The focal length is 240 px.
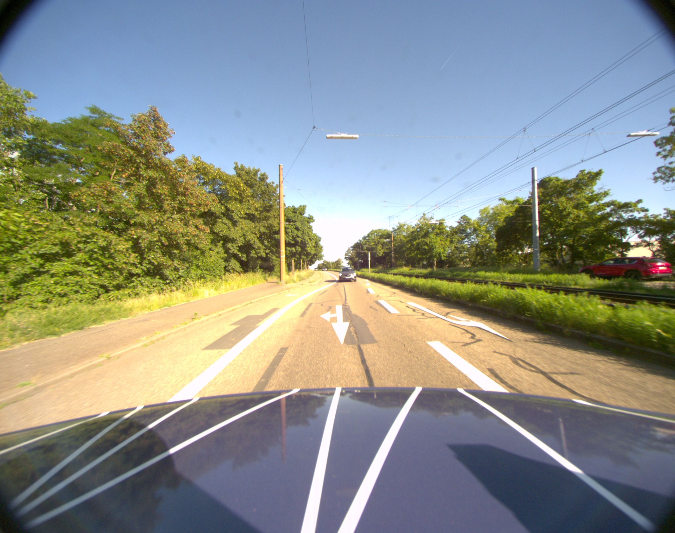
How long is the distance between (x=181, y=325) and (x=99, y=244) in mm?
4424

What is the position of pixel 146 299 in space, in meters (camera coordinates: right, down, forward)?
(-7.96, 1.28, 9.83)

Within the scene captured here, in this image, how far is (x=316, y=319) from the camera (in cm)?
774

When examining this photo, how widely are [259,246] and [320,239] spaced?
2574cm

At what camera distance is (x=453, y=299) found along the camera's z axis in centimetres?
923

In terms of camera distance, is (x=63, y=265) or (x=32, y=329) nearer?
(x=32, y=329)

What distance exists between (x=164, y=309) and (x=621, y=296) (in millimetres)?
18439

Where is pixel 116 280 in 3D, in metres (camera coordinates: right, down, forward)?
(-9.16, 0.45, 9.76)

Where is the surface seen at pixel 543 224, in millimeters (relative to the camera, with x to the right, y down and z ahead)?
(23198, -5004, 26822)

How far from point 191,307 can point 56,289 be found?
3966mm

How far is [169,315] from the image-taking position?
28.8 feet

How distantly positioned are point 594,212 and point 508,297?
2789 cm

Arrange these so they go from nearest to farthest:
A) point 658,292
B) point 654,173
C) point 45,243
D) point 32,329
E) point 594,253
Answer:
point 32,329 → point 45,243 → point 658,292 → point 654,173 → point 594,253

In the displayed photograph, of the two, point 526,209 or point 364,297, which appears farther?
point 526,209

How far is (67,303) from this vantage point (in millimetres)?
7735

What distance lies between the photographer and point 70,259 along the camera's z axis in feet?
26.8

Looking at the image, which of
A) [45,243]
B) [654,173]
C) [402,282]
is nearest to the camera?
[45,243]

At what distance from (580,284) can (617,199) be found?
59.5 ft

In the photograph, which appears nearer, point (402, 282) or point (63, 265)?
point (63, 265)

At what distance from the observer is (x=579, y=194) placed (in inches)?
981

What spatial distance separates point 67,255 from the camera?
26.5 feet

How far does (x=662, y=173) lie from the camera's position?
55.1 ft

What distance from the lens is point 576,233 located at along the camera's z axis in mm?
23963
